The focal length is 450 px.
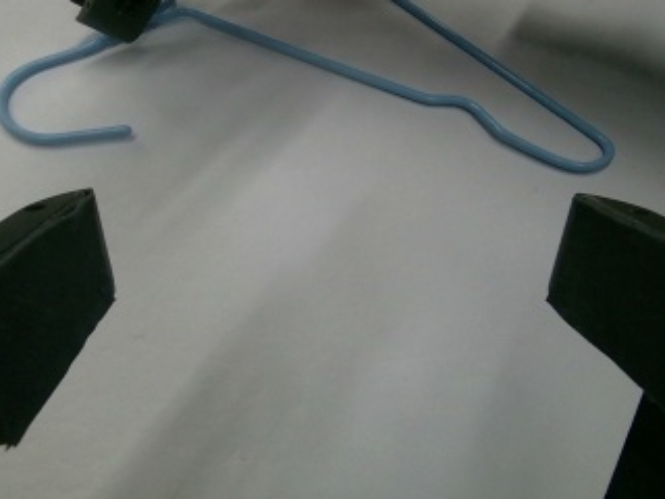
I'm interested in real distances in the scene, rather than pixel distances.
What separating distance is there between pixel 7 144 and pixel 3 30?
69mm

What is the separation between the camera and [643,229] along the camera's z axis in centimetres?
7.4

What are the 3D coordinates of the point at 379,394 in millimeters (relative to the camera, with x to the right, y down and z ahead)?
(15, 48, 150)

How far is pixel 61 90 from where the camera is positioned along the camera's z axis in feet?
0.61

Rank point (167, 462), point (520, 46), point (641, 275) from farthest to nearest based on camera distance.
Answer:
1. point (520, 46)
2. point (167, 462)
3. point (641, 275)

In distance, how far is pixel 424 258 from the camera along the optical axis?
6.98 inches

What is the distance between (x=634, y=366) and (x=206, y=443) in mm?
112

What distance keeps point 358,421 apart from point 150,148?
5.18 inches

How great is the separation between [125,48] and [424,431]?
0.21 meters

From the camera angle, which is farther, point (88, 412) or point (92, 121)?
point (92, 121)

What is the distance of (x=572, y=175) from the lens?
211 millimetres

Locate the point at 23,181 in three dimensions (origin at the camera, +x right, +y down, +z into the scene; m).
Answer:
(-0.117, -0.026, 0.164)

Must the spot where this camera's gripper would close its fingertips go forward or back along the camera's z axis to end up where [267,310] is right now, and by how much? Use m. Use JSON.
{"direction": "forward", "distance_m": 0.049}

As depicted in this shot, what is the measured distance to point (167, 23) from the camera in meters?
0.22

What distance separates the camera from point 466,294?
0.567 feet

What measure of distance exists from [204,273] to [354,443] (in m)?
0.08

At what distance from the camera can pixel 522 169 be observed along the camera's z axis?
208mm

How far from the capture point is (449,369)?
0.518 ft

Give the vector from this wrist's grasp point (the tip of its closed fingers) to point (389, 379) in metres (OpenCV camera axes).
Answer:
(0.021, 0.048, 0.045)

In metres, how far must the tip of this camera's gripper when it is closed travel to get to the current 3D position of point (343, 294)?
0.06

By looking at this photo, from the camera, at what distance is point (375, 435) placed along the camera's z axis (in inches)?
5.64

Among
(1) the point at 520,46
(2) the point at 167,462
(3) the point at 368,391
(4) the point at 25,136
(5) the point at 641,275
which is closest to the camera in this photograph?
(5) the point at 641,275

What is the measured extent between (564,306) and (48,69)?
0.22 meters

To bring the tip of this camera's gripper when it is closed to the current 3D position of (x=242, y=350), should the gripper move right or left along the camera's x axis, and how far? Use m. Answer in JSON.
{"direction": "left", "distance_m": 0.028}

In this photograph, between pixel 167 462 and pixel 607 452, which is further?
pixel 607 452

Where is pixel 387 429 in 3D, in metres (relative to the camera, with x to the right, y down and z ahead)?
(0.017, 0.057, 0.145)
